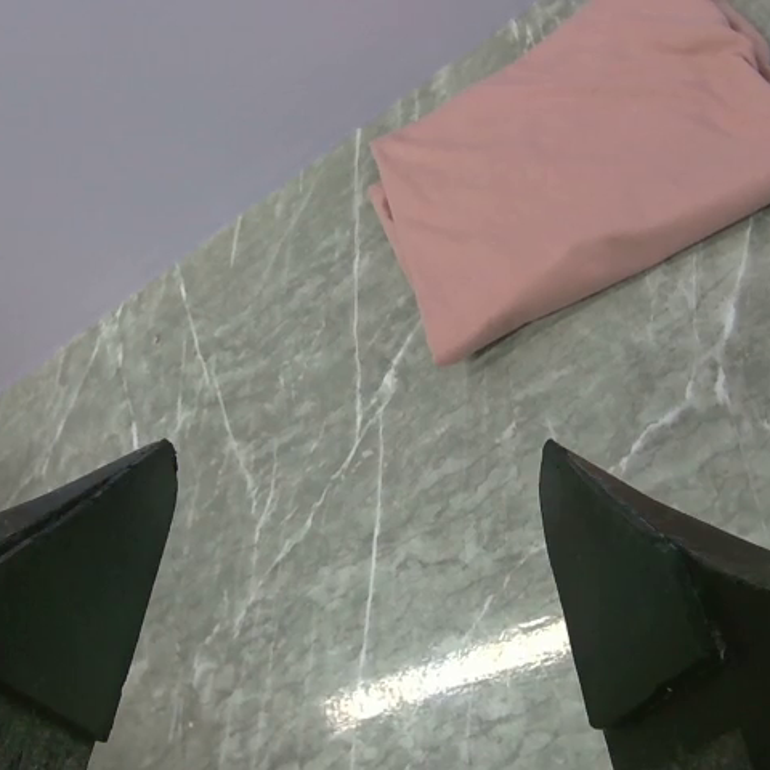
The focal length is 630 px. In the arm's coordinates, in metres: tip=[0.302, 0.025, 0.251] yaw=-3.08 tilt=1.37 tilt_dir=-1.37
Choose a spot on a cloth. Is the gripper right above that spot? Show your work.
Cloth: at (647, 127)
Spot straight below the gripper: (620, 587)
Gap right in the picture ≈ 0.066 m
Gap up in the picture ≈ 0.265 m
Picture right, in the arm's axes = (cos(yaw), sin(yaw)) = (cos(-3.08), sin(-3.08)) = (-0.998, -0.062)
Picture up, in the arm's axes = (-sin(yaw), cos(yaw)) = (0.062, -0.998)
Move = gap right · picture right + gap up · picture up = 0.066 · (-0.998, -0.062) + 0.265 · (0.062, -0.998) = (-0.049, -0.269) m
Goal = tip + move = (0.302, 0.025) + (-0.049, -0.269) = (0.253, -0.244) m
Length of the move = √((-0.049)² + (-0.269)²) = 0.273 m
Lined up (within 0.02 m)? 0.273 ≥ 0.02, so no
